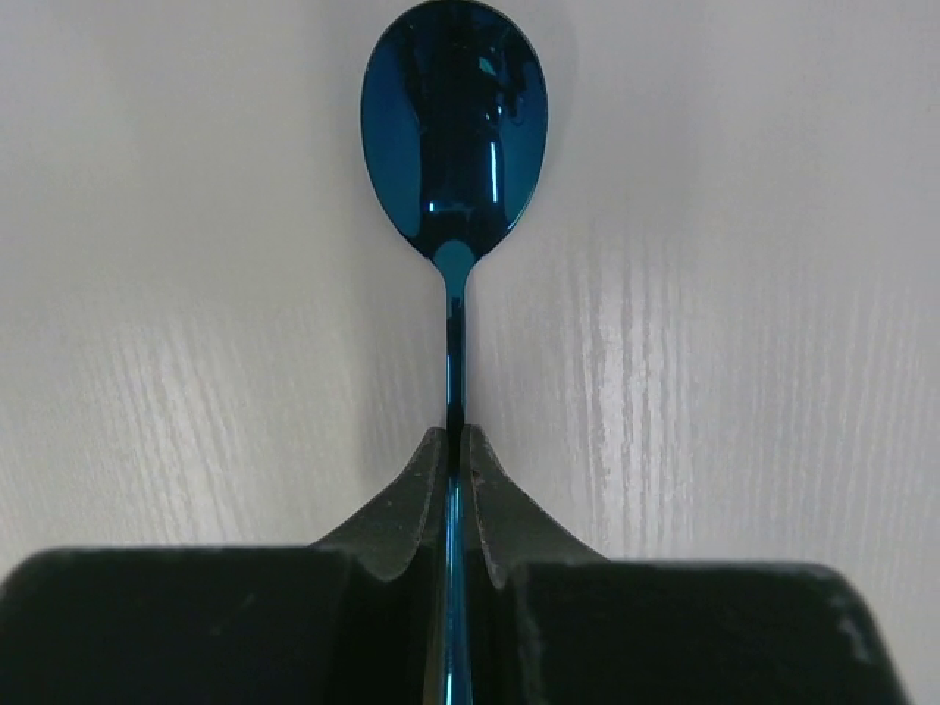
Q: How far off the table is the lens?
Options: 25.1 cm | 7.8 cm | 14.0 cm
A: 14.0 cm
